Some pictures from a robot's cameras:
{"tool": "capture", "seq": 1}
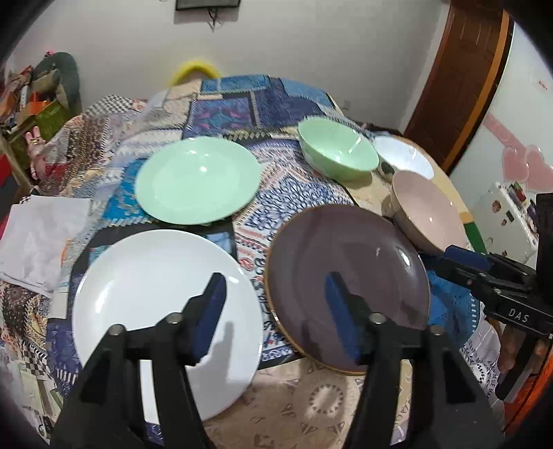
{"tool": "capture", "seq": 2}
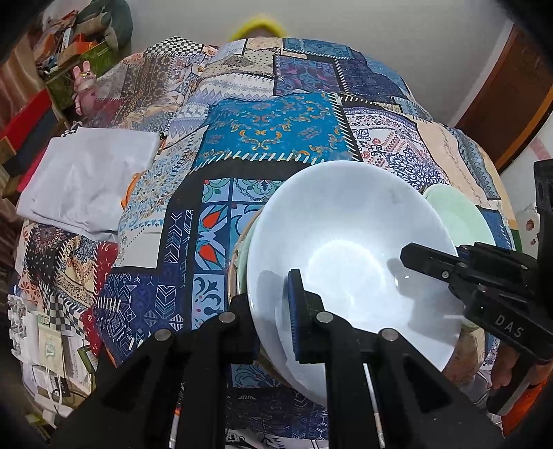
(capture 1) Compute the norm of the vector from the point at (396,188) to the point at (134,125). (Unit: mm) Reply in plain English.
The point at (396,188) and the point at (134,125) are 729 millimeters apart.
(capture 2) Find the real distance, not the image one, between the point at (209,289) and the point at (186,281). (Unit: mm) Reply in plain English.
Measured point to point, the point at (209,289) and the point at (186,281) are 22 millimeters apart.
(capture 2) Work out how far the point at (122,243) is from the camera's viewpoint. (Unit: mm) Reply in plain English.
By my estimate, the point at (122,243) is 182 millimeters from the camera.
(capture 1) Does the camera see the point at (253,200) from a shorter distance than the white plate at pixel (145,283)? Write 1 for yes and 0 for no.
0
